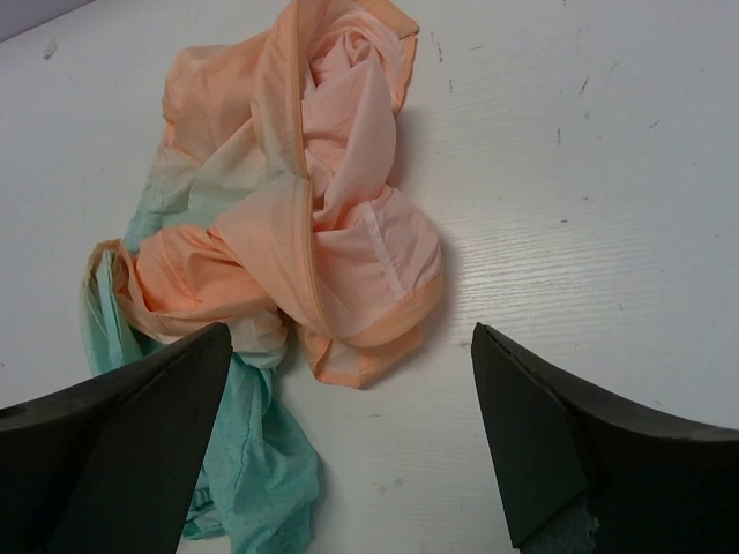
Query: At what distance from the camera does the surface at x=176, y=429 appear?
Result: Estimated at 10.8 centimeters.
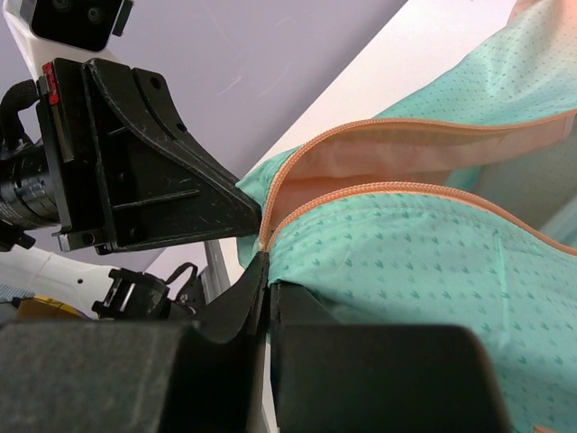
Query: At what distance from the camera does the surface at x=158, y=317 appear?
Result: Estimated at 48.5 centimeters.
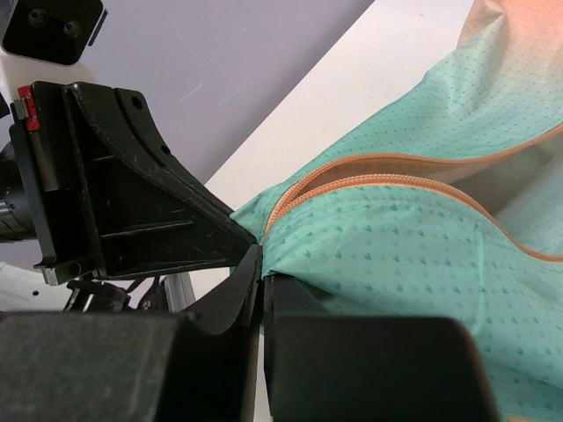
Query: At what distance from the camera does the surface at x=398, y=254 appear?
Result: Estimated at 12.4 centimeters.
